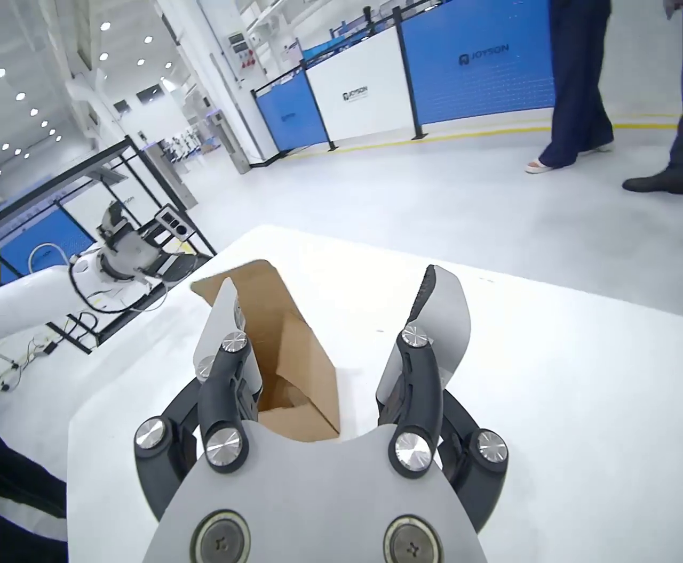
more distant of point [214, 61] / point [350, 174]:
point [214, 61]
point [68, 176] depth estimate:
104 cm
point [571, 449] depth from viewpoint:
17 cm
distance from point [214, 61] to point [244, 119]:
80 cm
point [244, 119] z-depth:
388 cm
